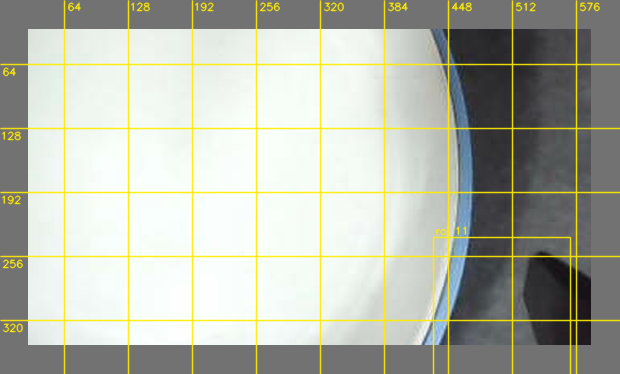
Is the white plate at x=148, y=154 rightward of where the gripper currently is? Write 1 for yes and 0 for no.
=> 0
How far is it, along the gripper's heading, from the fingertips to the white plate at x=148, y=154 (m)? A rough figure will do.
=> Around 0.11 meters forward.
